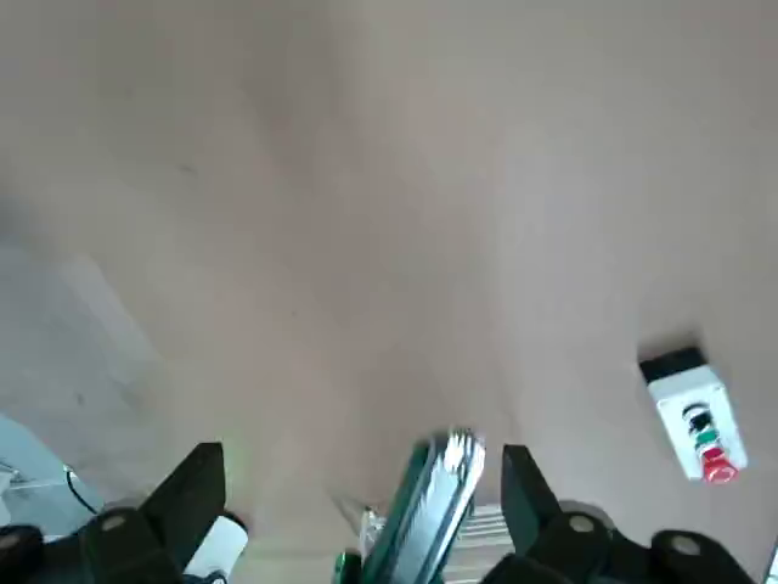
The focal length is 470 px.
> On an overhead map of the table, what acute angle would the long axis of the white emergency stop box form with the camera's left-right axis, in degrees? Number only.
59
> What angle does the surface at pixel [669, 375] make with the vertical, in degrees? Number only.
4
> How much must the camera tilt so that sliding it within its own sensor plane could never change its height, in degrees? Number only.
33
